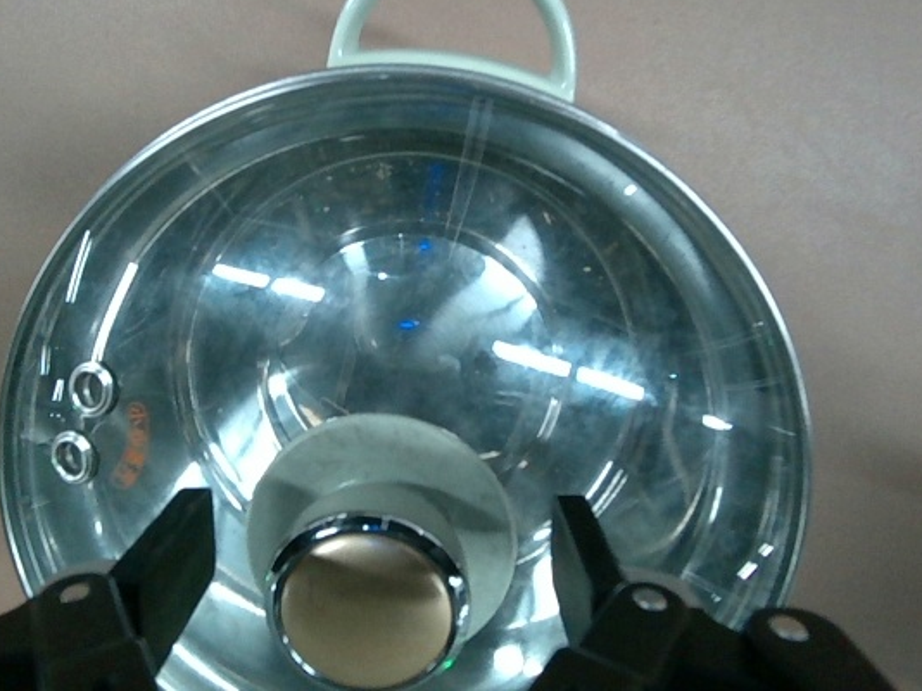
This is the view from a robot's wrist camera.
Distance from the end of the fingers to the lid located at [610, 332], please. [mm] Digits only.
94
